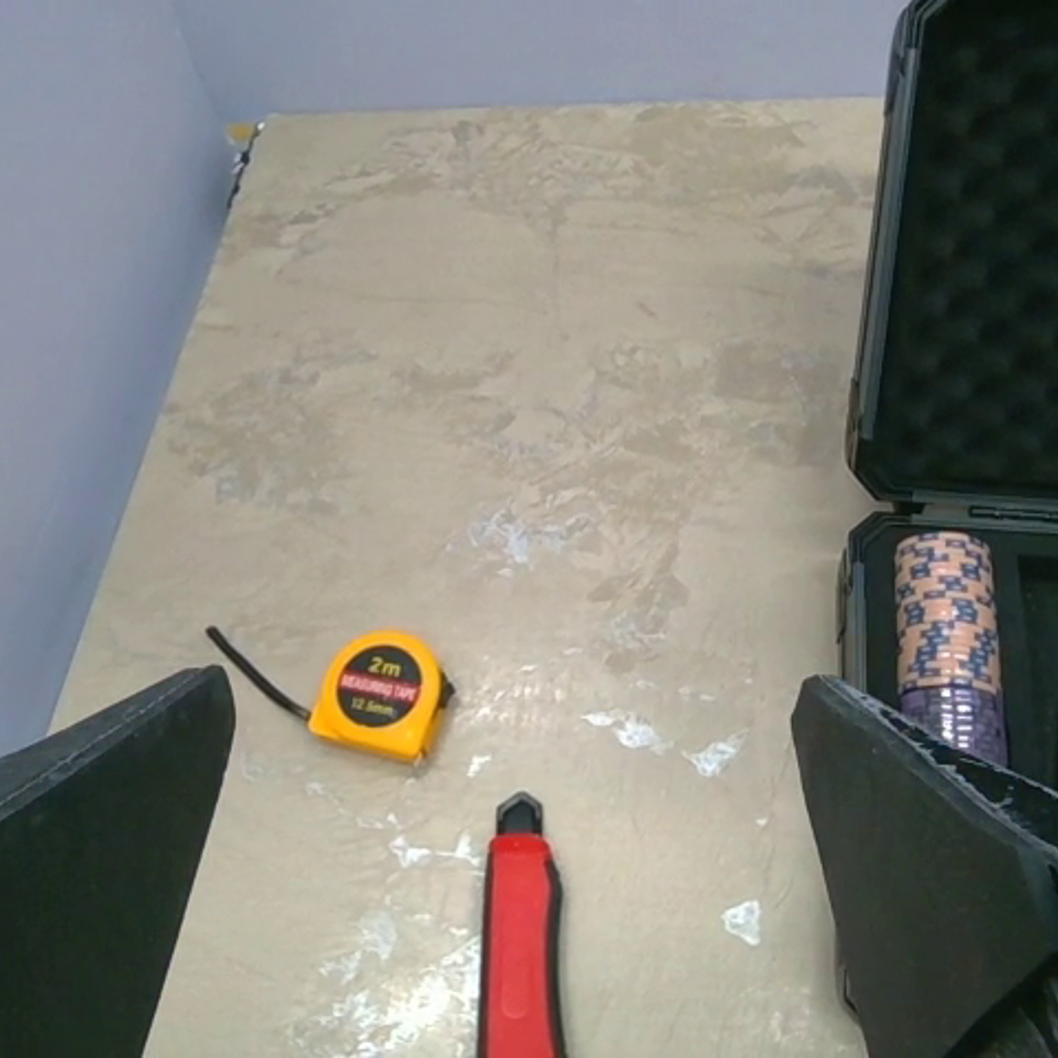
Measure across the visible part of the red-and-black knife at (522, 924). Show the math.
Real size ≈ 3.0 cm
Edge pixels: (486, 924), (558, 924)
Size in pixels = 558 - 486 = 72 px
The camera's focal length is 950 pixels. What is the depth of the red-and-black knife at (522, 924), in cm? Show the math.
Depth = focal length · real size / size in pixels = 950 · 3.0 / 72 = 39.6 cm
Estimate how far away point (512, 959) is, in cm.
37.8
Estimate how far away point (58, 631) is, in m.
0.50
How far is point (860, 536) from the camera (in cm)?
41.6
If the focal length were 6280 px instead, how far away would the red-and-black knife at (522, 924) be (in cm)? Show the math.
Depth = focal length · real size / size in pixels = 6280 · 3.0 / 72 = 261.7 cm
